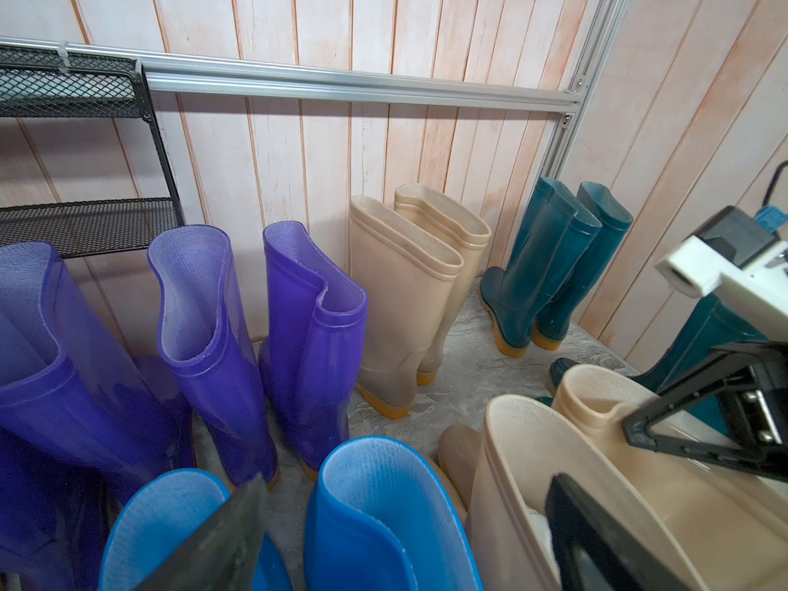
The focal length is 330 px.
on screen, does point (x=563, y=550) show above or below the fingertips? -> Point (x=563, y=550) appears below the fingertips in the image.
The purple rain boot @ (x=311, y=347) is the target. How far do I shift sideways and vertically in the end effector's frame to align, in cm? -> Move 7.8 centimeters to the left and 6.6 centimeters down.
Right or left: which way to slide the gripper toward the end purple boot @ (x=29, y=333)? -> Left for the end purple boot @ (x=29, y=333).
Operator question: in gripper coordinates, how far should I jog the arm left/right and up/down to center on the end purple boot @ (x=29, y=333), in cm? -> The alignment correction needed for the end purple boot @ (x=29, y=333) in the gripper's own frame is 26.1 centimeters to the left and 3.3 centimeters down.
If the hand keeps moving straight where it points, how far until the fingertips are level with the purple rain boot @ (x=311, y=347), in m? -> Estimated 0.165 meters.
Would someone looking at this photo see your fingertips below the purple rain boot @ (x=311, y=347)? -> Yes.
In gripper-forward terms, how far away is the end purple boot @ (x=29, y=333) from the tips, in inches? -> 5.2 inches ahead.
